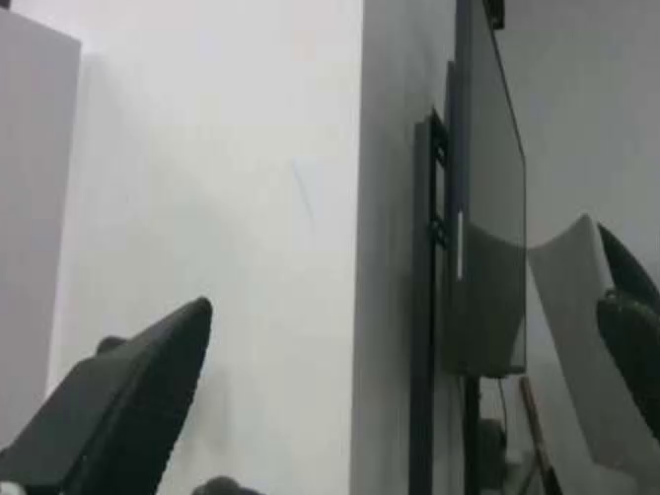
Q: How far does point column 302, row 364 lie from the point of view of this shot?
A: about 37.1 in
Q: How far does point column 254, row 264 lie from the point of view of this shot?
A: about 40.3 in
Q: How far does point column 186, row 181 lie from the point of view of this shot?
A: about 45.0 in
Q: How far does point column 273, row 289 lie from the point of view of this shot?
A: about 39.1 in
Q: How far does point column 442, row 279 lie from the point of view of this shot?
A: about 40.0 in
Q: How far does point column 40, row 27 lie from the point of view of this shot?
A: about 51.4 in
